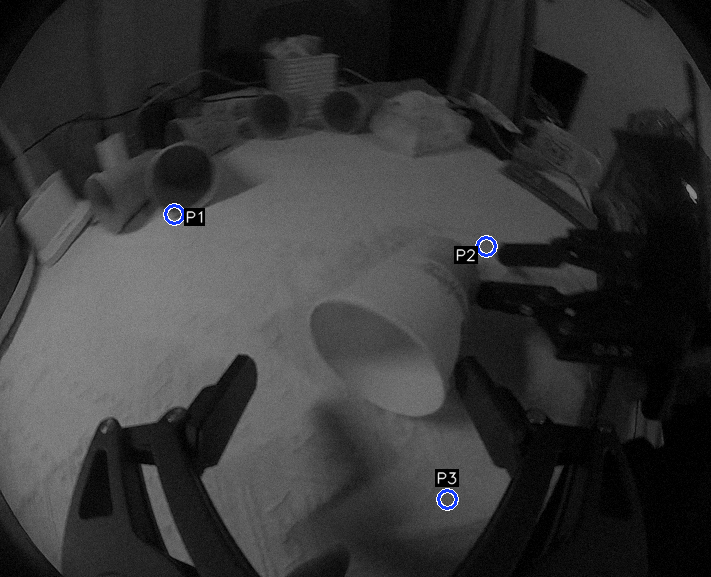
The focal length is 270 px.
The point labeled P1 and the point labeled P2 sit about 30 cm from each other.
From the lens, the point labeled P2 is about 23 cm away.
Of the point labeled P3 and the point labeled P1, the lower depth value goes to the point labeled P3.
